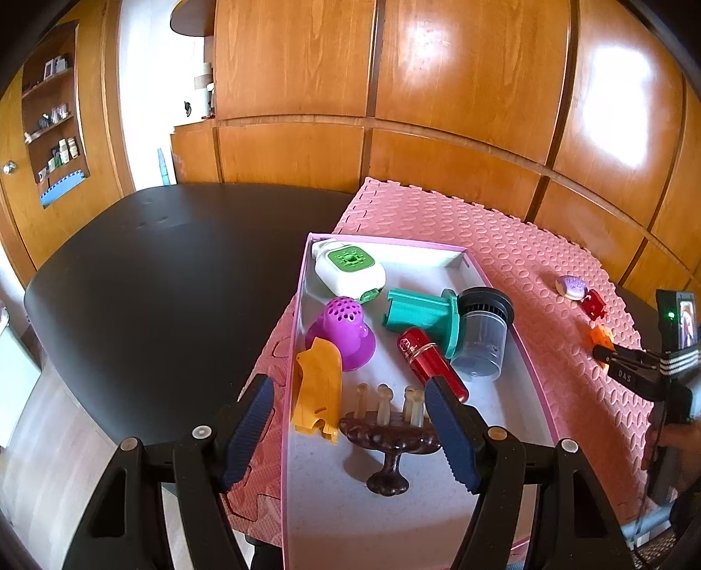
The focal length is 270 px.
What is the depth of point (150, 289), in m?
0.291
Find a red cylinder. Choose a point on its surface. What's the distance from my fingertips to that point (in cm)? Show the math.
Where the fingertips would meet: pixel (348, 376), depth ≈ 13.1 cm
Red cylinder: pixel (422, 355), depth ≈ 19.0 cm
Forward = object depth - fingertip depth = 19.0 - 13.1 = 5.9 cm
Right of the fingertips ≈ 5.4 cm
Down from the fingertips ≈ 0.1 cm
Total distance = √(forward² + right² + down²) = √(5.9² + 5.4² + 0.1²) = 8.0 cm
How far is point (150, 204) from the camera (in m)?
0.515
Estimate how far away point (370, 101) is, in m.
0.415
